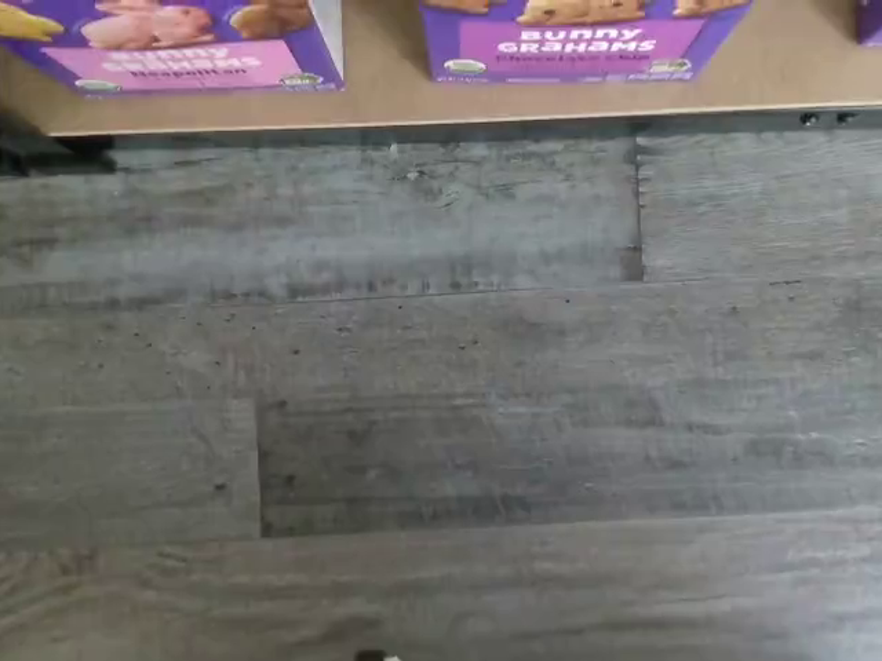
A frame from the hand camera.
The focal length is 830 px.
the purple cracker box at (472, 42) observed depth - 38.2 centimetres
